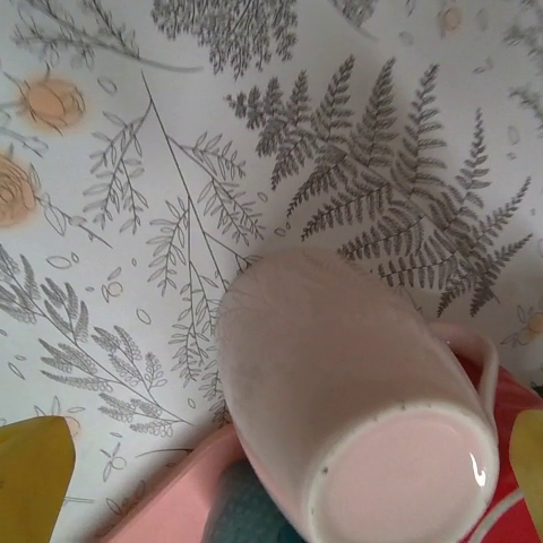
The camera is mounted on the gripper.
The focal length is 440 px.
Q: Assuming identical actual sizes, which would cover more pixels: the handle located at (467, 344) or the pink mug located at (367, 432)? Return JSON.
A: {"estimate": "the pink mug"}
Q: Quick one: tapping the pink mug located at (367, 432) to move it nearer the handle located at (467, 344). right or left side, as seen in the image? Return JSON.
A: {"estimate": "left"}
Q: From which side of the photo should a sideways-moving cover start so that the handle located at (467, 344) stays visible longer than the pink mug located at (367, 432), right or left? Return JSON.
A: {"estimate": "left"}
